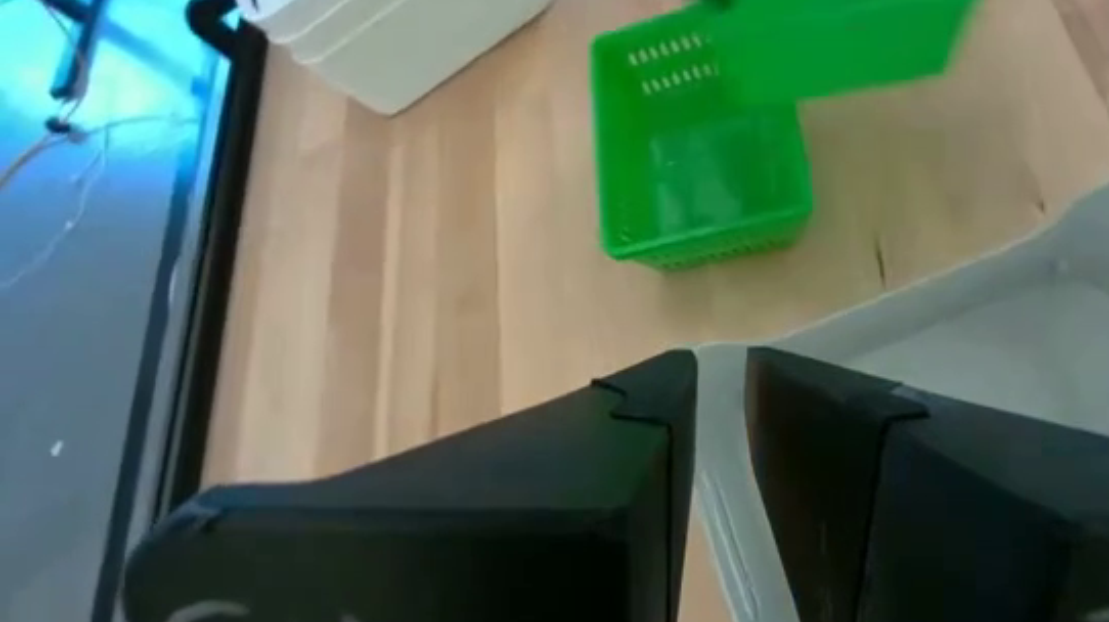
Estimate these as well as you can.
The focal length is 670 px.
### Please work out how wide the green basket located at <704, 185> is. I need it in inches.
4.5 in

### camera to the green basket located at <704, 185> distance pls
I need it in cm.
39.7 cm

